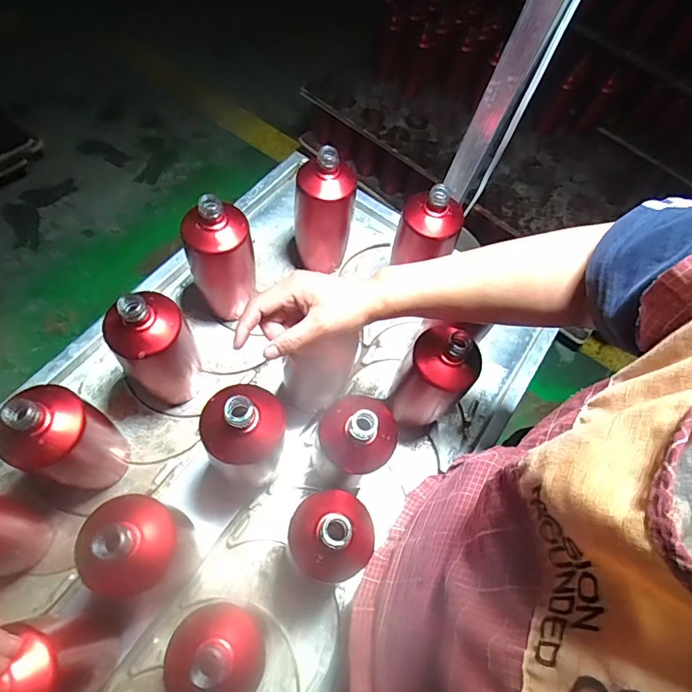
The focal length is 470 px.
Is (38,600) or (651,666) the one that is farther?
(38,600)

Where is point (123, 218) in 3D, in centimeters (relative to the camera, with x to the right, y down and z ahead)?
(-72.1, -41.5, 152.8)

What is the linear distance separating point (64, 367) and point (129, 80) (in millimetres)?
1478

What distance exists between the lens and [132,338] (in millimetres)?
478

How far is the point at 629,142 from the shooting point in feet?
5.174

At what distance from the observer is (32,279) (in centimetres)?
141.9

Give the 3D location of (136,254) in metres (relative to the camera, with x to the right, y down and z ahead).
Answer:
(-0.655, -0.285, 1.474)

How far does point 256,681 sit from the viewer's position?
0.382m

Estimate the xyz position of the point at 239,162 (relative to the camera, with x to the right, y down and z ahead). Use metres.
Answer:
(-0.392, -0.674, 1.736)

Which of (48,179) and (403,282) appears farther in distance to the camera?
(48,179)

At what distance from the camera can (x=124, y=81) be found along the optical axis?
65.70 inches

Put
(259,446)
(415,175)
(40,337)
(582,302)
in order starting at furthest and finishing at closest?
(415,175)
(40,337)
(259,446)
(582,302)

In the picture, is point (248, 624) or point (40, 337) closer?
point (248, 624)

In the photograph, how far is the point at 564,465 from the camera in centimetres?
21.9

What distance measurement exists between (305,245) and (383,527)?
1.418 feet

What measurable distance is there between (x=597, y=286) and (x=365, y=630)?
1.216ft

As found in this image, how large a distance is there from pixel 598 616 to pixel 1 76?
2.108 m

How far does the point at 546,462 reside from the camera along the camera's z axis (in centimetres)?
23.5

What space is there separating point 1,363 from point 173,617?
44.06 inches

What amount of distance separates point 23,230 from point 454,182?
4.660 feet

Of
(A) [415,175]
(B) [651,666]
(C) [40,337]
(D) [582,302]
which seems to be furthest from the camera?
(A) [415,175]

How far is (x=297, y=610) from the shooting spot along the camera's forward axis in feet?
1.781

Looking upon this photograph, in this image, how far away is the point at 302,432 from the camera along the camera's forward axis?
63.9 centimetres
